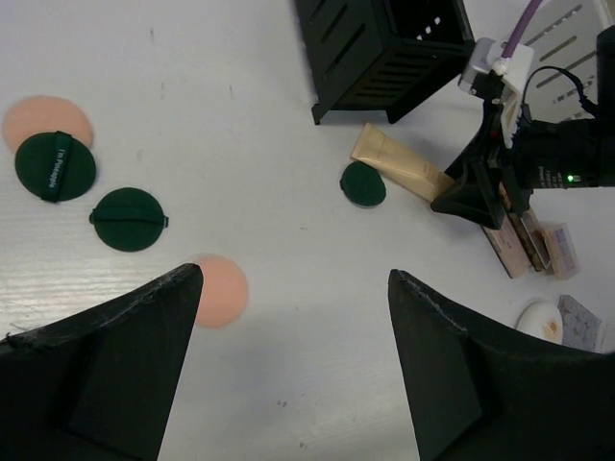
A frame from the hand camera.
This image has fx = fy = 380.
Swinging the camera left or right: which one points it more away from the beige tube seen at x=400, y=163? left
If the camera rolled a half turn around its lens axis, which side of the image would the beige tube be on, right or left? left
